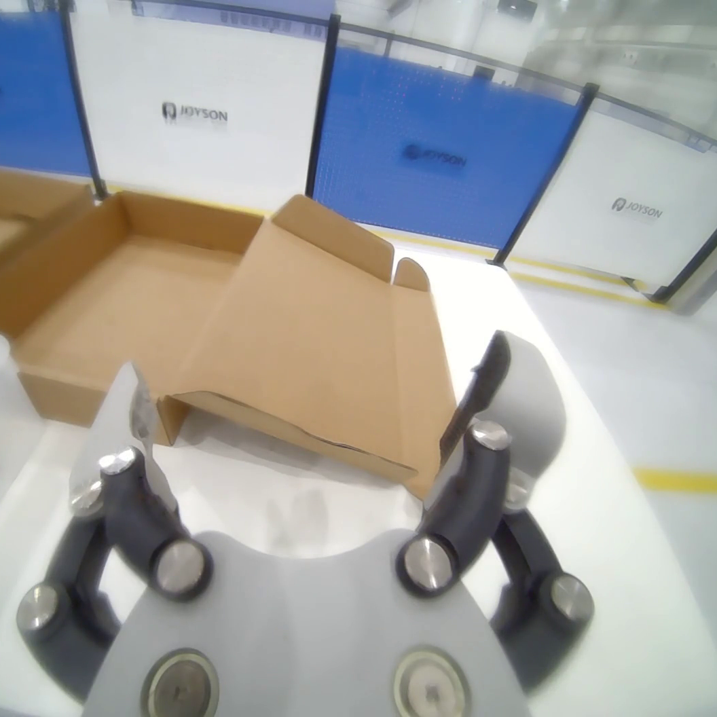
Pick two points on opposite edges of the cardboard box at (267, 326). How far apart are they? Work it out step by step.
Actual size ≈ 48.7 cm
Edge pixels: (0, 270), (446, 364)
Size in the image = √((446 - 0)² + (364 - 270)²) = 456 px
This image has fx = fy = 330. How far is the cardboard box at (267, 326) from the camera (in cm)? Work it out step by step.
Distance = focal length · actual size / size in the image = 330 · 48.7 / 456 = 35.2 cm
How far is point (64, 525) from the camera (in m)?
0.22
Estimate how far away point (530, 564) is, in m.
0.07
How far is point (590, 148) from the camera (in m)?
2.01
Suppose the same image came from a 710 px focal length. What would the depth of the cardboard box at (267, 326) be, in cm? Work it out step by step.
Distance = focal length · actual size / size in the image = 710 · 48.7 / 456 = 75.8 cm
